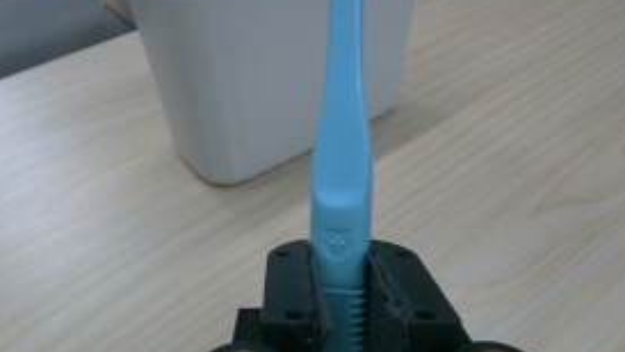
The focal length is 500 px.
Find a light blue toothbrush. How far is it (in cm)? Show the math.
Pixel: (343, 147)
Edges: (312, 246), (367, 247)
Span in pixels = sqrt((367 - 312)^2 + (247 - 246)^2) = 55 px
Physical span: about 1.1 cm
Distance = focal length * physical span / span in pixels = 500 * 1.1 / 55 = 10.0 cm
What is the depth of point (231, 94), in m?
0.233
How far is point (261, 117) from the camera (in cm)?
25.3
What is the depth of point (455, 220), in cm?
26.1
